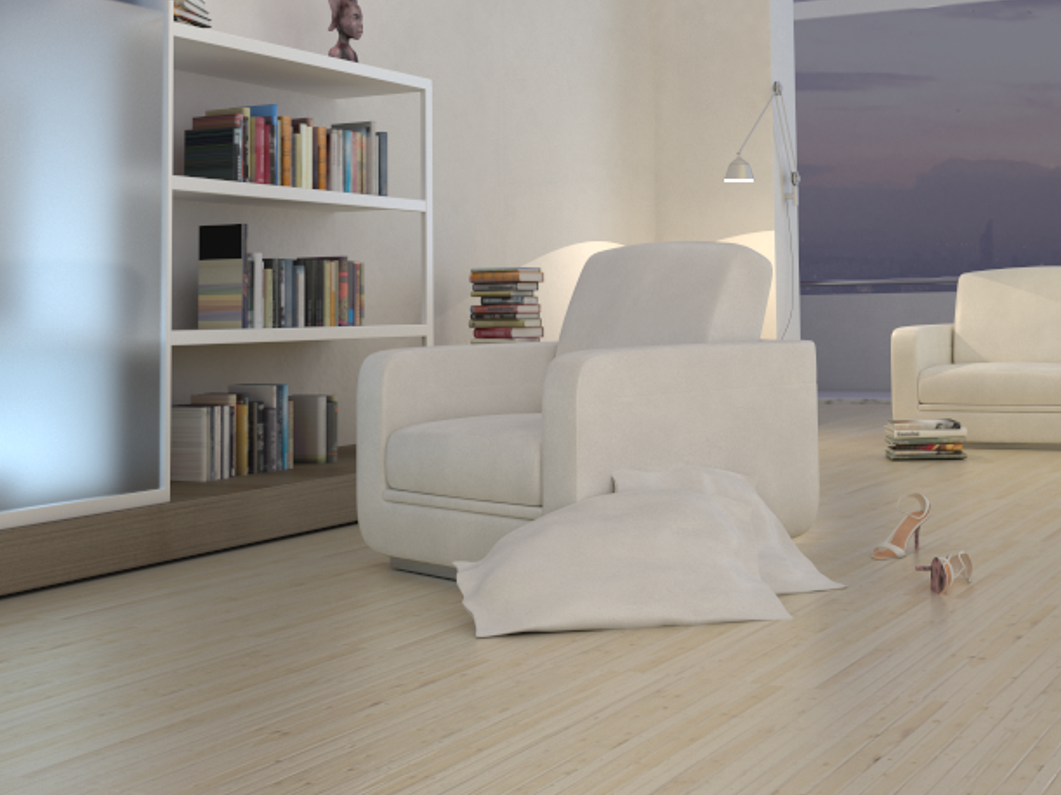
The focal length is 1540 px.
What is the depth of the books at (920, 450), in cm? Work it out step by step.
Edge pixels: (885, 454), (963, 449)
Actual size ~ 34.4 cm
Apparent size = sqrt((963 - 885)**2 + (454 - 449)**2) = 78 px
Distance = focal length * actual size / apparent size = 1540 * 34.4 / 78 = 679.2 cm
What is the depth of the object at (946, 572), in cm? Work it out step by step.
Edge pixels: (930, 576), (972, 568)
Actual size ~ 10.3 cm
Apparent size = sqrt((972 - 930)**2 + (576 - 568)**2) = 43 px
Distance = focal length * actual size / apparent size = 1540 * 10.3 / 43 = 368.9 cm
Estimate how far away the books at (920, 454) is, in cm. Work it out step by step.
Edge pixels: (884, 453), (965, 453)
Actual size ~ 35.6 cm
Apparent size = 965 - 884 = 81 px
Distance = focal length * actual size / apparent size = 1540 * 35.6 / 81 = 676.8 cm
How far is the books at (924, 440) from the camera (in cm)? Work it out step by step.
Edge pixels: (885, 440), (964, 437)
Actual size ~ 34.9 cm
Apparent size = sqrt((964 - 885)**2 + (440 - 437)**2) = 79 px
Distance = focal length * actual size / apparent size = 1540 * 34.9 / 79 = 680.3 cm
